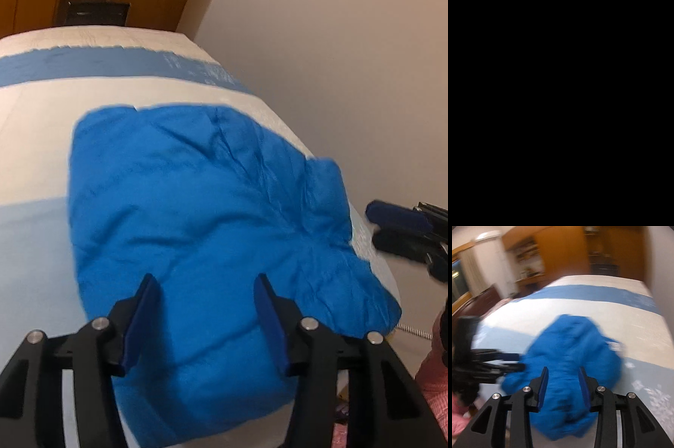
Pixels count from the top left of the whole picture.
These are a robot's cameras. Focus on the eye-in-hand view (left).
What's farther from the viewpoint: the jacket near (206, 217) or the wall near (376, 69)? The wall
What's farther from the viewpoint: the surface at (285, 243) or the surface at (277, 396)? The surface at (285, 243)
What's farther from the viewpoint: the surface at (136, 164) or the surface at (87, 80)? The surface at (87, 80)
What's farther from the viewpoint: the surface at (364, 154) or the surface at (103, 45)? The surface at (364, 154)
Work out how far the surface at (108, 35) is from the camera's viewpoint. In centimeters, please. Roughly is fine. Around 57 cm
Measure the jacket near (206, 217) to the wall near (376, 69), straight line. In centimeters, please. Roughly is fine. Around 104 cm
